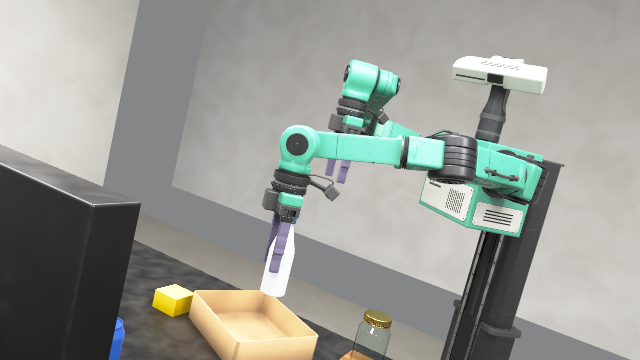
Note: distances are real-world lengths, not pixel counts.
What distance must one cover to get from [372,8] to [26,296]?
5.280m

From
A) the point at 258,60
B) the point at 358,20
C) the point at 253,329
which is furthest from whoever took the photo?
the point at 258,60

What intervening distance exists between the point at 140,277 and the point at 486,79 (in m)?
0.962

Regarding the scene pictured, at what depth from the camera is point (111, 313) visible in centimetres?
30.6

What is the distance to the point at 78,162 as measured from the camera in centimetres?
400.3

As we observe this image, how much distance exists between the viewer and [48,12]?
11.407 ft

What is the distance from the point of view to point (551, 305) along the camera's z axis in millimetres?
4447

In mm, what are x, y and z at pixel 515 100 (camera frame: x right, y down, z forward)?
(1742, -708, 4585)

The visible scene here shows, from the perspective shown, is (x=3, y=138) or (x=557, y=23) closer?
(x=3, y=138)

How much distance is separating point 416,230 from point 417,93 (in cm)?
133.0

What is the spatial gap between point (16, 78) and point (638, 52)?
4.659 m

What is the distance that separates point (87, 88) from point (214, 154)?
7.621 feet

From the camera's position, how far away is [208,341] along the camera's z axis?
98.4cm

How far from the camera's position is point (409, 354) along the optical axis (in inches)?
126.41

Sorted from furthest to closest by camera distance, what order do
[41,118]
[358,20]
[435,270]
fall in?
[358,20]
[435,270]
[41,118]

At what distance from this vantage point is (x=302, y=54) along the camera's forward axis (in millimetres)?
5581

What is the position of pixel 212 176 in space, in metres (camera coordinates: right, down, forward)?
(-1.282, -0.042, 6.140)

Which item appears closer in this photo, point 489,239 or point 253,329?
point 253,329

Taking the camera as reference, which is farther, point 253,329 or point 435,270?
point 435,270

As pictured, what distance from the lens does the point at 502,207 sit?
1236 mm

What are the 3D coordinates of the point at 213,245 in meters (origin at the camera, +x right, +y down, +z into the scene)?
(-0.916, 0.563, 4.428)

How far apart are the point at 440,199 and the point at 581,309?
3694 millimetres

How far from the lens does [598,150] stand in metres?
4.286
